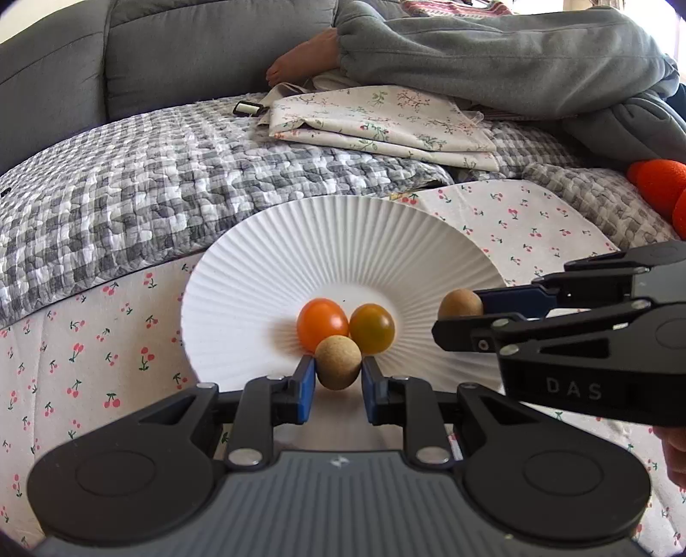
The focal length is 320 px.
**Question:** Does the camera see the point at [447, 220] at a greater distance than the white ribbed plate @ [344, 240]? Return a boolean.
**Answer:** True

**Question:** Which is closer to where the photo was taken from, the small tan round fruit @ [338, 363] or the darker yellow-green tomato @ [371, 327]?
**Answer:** The closer one is the small tan round fruit.

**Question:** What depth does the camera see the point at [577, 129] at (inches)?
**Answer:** 17.0 inches from the camera.

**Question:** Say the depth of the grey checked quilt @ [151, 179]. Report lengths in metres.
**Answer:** I'd estimate 0.271 metres.

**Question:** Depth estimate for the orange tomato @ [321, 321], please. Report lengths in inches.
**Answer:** Estimated at 7.6 inches.

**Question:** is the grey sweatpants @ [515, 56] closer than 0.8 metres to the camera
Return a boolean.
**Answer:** True

